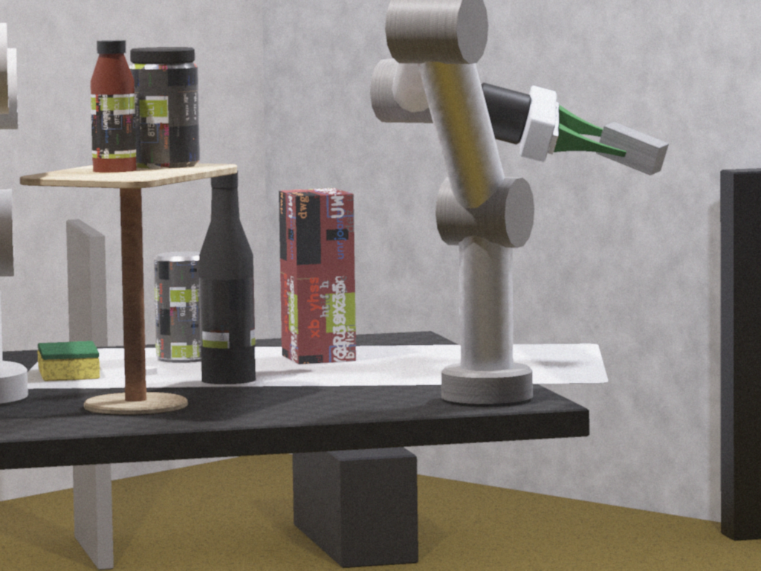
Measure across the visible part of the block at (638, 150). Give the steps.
Physical span: about 7.6 cm
Endpoints: (601, 136), (662, 160)
Span in pixels = sqrt((662 - 601)^2 + (160 - 136)^2) = 66 px
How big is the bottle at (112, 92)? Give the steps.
Physical span: about 13.4 cm
Endpoints: (111, 40), (114, 171)
Span in pixels = sqrt((114 - 111)^2 + (171 - 40)^2) = 131 px
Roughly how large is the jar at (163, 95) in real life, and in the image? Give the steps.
Physical span: about 12.5 cm
Endpoints: (163, 46), (165, 168)
Span in pixels = sqrt((165 - 163)^2 + (168 - 46)^2) = 122 px
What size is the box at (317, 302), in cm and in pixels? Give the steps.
Physical span: about 19.8 cm
Endpoints: (316, 189), (319, 363)
Span in pixels = sqrt((319 - 316)^2 + (363 - 189)^2) = 174 px
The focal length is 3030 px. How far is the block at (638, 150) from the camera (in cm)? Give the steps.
Depth = focal length * physical span / span in pixels = 3030 * 7.6 / 66 = 348.9 cm
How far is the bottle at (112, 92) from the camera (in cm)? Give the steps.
Depth = focal length * physical span / span in pixels = 3030 * 13.4 / 131 = 309.9 cm
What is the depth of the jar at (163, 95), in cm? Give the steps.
Depth = focal length * physical span / span in pixels = 3030 * 12.5 / 122 = 310.5 cm
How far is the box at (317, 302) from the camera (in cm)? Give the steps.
Depth = focal length * physical span / span in pixels = 3030 * 19.8 / 174 = 344.8 cm
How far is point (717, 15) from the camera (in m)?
6.78
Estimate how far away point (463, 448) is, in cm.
744.7
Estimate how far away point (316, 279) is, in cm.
344.4
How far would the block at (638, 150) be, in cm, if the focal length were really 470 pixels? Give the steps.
Depth = focal length * physical span / span in pixels = 470 * 7.6 / 66 = 54.1 cm
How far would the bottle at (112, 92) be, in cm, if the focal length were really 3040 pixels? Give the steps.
Depth = focal length * physical span / span in pixels = 3040 * 13.4 / 131 = 311.0 cm
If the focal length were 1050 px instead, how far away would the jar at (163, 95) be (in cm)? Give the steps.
Depth = focal length * physical span / span in pixels = 1050 * 12.5 / 122 = 107.6 cm
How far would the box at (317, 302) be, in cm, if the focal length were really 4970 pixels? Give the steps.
Depth = focal length * physical span / span in pixels = 4970 * 19.8 / 174 = 565.6 cm
